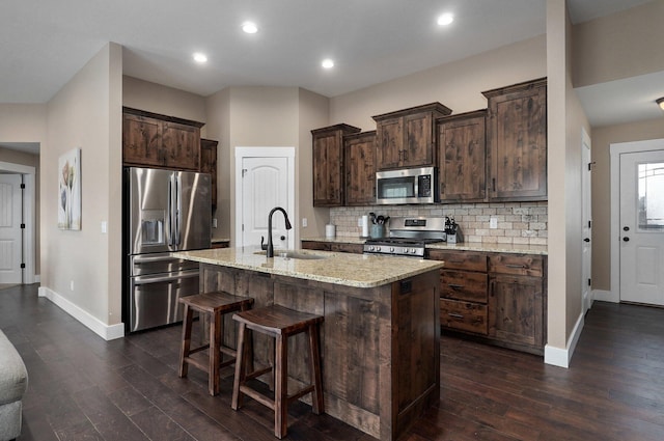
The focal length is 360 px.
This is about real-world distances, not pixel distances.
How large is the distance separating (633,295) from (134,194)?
636 centimetres

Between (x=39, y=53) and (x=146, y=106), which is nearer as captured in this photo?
(x=39, y=53)

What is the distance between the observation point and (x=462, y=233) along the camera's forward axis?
4.39m

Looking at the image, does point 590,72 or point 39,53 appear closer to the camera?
point 590,72

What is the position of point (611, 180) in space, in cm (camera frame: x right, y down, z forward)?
(381, -55, 497)

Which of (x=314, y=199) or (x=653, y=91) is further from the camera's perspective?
(x=314, y=199)

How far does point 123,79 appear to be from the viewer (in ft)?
15.5

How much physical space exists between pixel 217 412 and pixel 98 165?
3049 mm

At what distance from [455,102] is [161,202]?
366 centimetres

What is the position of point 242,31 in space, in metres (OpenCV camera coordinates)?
(-0.90, -1.89, 3.65)

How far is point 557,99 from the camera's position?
3.01m

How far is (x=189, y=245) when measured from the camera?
14.2 ft

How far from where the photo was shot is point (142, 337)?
381 centimetres

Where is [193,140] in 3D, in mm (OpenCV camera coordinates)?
(-1765, -1018, 4648)

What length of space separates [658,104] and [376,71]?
10.2ft

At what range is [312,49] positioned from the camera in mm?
4074

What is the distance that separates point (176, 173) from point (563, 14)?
4054 mm

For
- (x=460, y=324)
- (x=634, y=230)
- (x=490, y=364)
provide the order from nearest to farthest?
(x=490, y=364) < (x=460, y=324) < (x=634, y=230)

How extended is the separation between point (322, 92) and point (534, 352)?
4.32 metres

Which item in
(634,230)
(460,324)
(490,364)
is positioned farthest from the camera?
(634,230)

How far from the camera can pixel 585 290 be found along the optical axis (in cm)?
441

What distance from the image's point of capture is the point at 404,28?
142 inches

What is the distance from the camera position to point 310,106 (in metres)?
5.44
